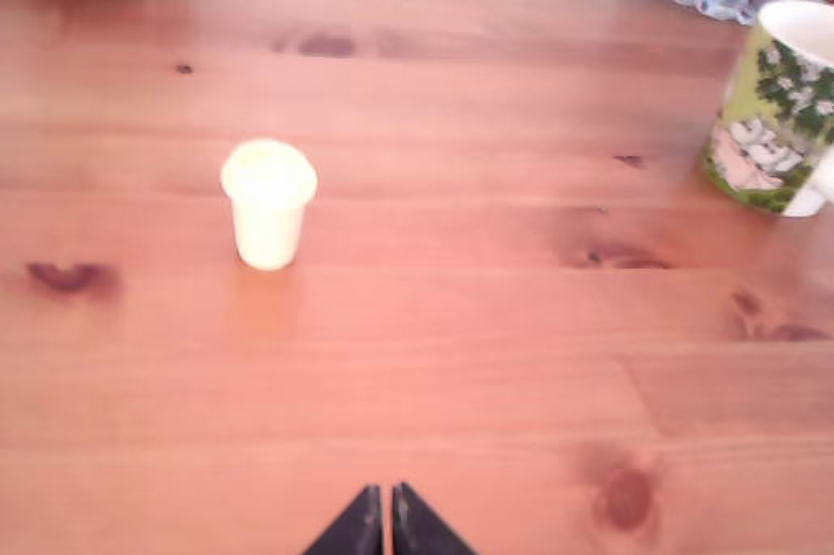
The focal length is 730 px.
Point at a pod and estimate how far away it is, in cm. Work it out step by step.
Pixel: (267, 202)
Edges: (243, 260), (280, 142)
Apparent span = √((280 - 243)² + (260 - 142)²) = 124 px
Physical span ≈ 5.0 cm
Depth = focal length × physical span / apparent span = 730 × 5.0 / 124 = 29.4 cm
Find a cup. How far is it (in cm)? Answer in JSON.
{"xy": [792, 106], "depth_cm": 35.3}
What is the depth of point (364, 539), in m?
0.10
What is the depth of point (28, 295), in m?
0.28
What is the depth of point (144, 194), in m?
0.33
